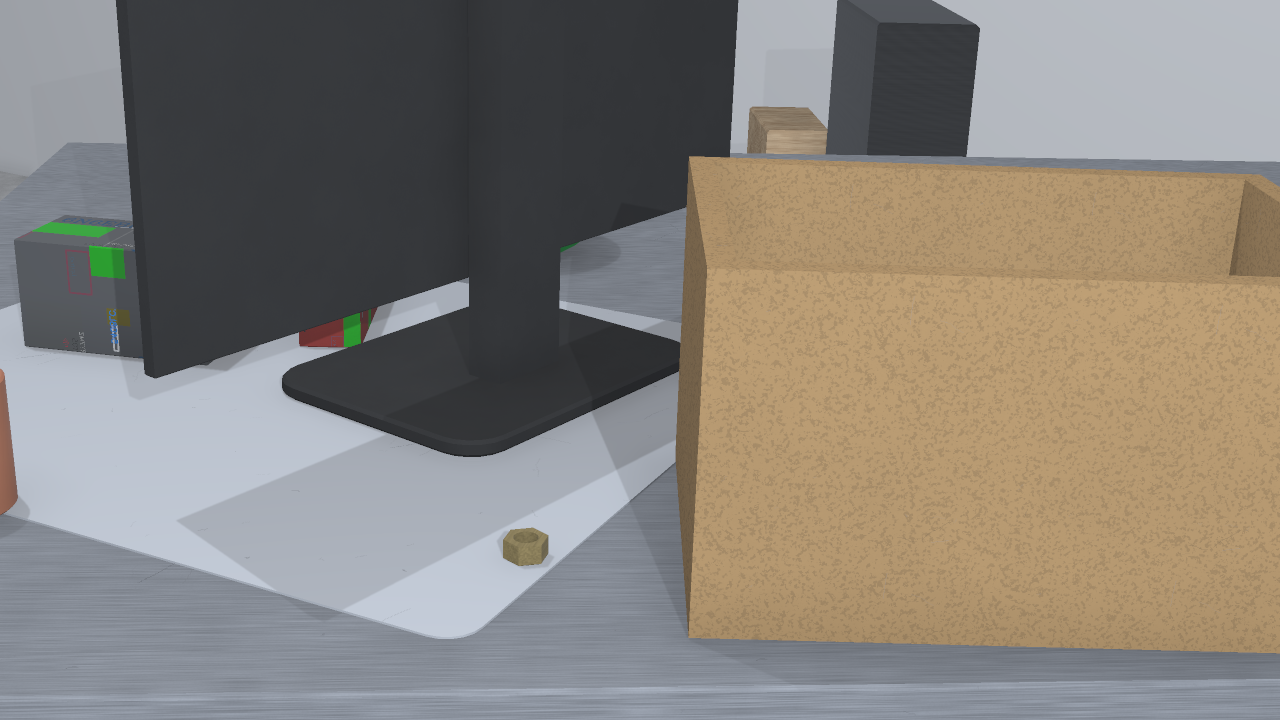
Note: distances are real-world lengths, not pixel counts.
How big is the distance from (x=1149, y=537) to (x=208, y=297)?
46.0 centimetres

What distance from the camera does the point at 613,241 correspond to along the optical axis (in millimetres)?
1299

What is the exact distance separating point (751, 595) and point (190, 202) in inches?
12.97

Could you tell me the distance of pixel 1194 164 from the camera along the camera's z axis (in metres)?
1.640

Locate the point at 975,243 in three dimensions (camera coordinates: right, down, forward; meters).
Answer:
(0.176, -0.061, 0.840)

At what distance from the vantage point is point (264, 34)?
788mm

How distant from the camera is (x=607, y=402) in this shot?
0.960 m

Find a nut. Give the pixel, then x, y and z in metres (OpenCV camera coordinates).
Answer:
[525,546], at (-0.054, 0.089, 0.762)

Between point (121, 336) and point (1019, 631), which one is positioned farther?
point (121, 336)

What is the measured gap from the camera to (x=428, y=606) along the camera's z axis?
72.5 centimetres

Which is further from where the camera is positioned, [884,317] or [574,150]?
[574,150]

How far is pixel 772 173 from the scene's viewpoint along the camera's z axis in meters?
0.826

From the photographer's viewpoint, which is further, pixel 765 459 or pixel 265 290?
pixel 265 290

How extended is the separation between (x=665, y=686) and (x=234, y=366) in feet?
1.453

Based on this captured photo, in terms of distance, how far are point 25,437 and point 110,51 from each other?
3.940 metres

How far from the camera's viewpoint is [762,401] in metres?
0.668

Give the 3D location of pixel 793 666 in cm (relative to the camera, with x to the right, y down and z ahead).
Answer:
(6.6, 13.2, 68.9)

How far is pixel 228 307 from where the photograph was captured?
0.810 meters
